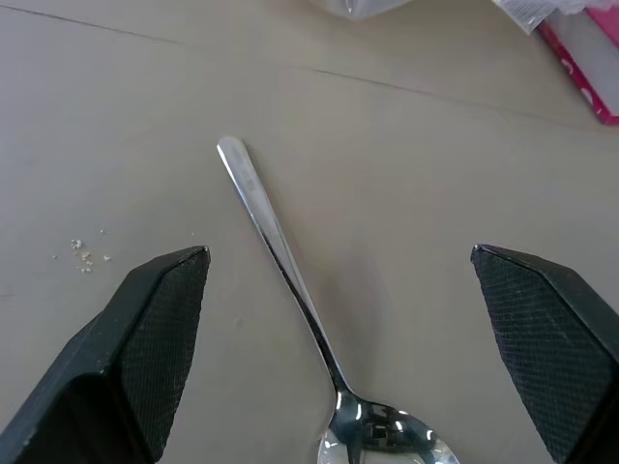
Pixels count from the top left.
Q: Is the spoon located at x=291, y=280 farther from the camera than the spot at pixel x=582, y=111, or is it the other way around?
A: spot at pixel x=582, y=111
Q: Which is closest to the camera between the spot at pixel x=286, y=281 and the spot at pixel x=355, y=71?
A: spot at pixel x=286, y=281
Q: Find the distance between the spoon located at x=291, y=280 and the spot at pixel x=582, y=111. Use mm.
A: 213
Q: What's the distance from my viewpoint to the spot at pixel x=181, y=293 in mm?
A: 81
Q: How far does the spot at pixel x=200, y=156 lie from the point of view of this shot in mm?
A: 174
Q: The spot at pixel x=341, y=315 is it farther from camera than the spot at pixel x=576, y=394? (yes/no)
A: yes
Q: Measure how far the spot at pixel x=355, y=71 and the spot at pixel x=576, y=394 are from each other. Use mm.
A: 202
